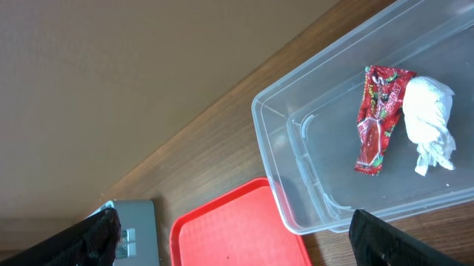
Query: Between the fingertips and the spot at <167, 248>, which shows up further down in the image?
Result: the spot at <167, 248>
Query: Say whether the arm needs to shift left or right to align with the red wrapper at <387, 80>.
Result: right
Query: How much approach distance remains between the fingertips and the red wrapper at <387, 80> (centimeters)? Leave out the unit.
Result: 23
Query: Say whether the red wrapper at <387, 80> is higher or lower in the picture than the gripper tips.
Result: higher
